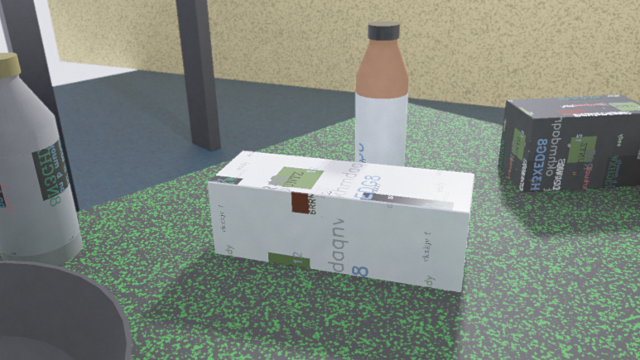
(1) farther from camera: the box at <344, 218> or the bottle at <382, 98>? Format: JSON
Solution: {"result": "bottle"}
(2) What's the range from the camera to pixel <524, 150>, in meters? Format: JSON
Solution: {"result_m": 0.547}
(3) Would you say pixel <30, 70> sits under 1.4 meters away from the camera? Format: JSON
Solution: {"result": false}
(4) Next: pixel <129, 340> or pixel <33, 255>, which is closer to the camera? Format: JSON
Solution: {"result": "pixel <129, 340>"}
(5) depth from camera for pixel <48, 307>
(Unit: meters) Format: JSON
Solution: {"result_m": 0.360}
